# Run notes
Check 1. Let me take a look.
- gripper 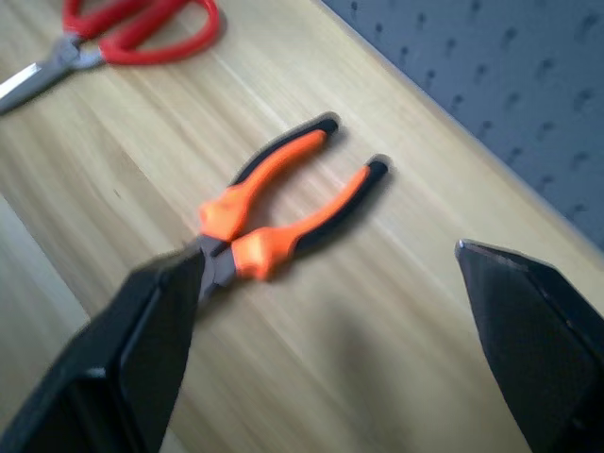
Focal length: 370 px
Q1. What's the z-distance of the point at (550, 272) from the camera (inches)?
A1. 2.9 inches.

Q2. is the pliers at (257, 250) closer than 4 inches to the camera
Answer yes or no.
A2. No.

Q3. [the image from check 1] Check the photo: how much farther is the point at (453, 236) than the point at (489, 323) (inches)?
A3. 4.6 inches.

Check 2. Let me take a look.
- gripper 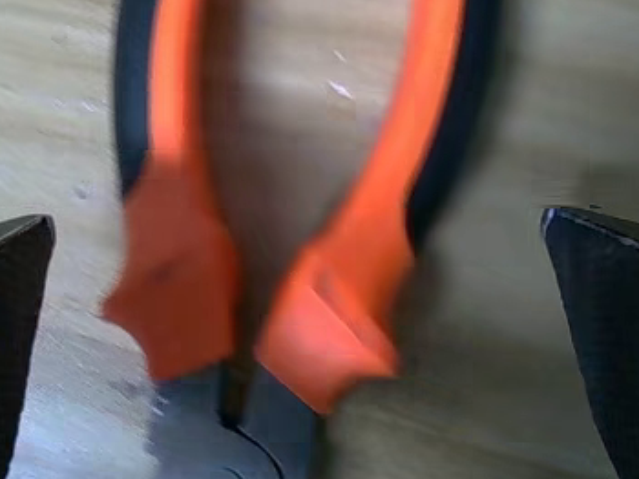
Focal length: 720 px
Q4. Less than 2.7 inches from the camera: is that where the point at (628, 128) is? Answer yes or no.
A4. No.

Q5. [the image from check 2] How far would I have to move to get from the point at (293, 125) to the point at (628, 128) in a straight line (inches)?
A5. 2.1 inches.

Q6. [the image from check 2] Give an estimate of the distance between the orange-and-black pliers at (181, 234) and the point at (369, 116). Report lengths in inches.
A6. 1.5 inches.

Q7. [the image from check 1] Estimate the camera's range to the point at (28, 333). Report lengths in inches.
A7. 6.0 inches.

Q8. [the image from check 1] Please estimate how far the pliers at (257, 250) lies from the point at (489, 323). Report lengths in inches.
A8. 4.0 inches.

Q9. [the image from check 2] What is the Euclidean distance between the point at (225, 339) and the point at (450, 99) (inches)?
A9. 1.9 inches.

